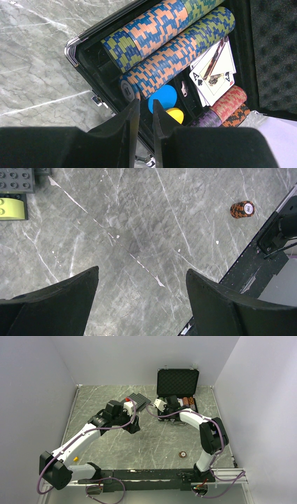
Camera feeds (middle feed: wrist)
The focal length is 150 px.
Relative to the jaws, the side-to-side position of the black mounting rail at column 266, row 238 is 0.32 m to the right.
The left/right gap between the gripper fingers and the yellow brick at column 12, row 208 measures 0.22 m to the left.
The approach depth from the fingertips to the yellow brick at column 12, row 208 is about 0.13 m.
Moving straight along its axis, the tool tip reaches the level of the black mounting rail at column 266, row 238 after 0.21 m.
